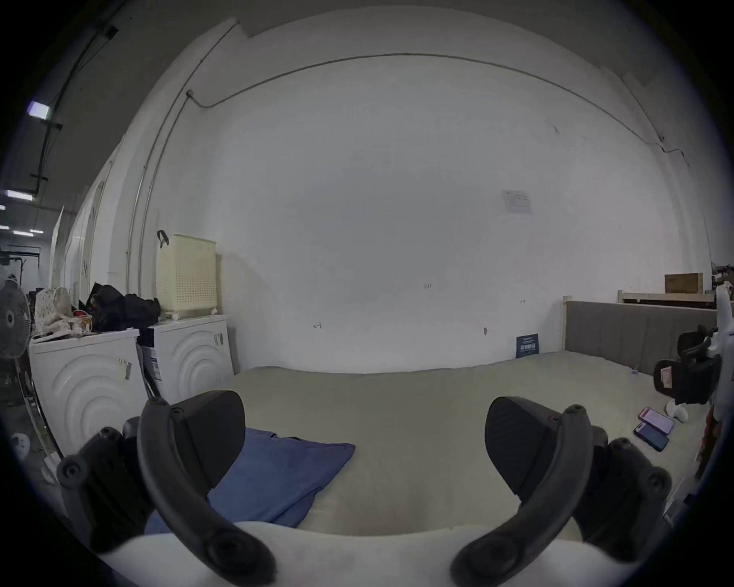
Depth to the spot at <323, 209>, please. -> 122.7 centimetres
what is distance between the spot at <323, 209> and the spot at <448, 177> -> 79.1 centimetres
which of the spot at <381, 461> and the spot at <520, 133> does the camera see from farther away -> the spot at <520, 133>
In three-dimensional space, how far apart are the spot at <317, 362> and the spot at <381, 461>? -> 86.0 centimetres
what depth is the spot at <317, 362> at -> 123.3 centimetres
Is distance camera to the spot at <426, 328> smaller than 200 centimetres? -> yes
